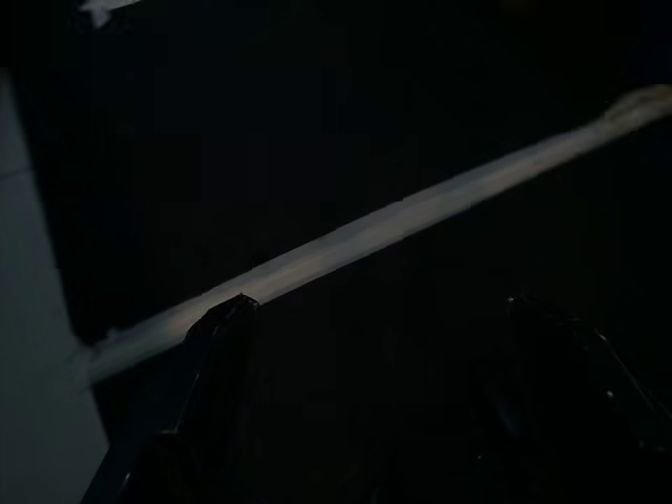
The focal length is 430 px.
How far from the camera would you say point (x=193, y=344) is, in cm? 8.4 centimeters
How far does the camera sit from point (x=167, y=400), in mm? 71 millimeters
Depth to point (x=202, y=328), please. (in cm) 9.1 centimeters
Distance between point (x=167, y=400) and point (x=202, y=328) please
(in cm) 2.2 centimeters
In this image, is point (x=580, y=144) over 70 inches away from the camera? no
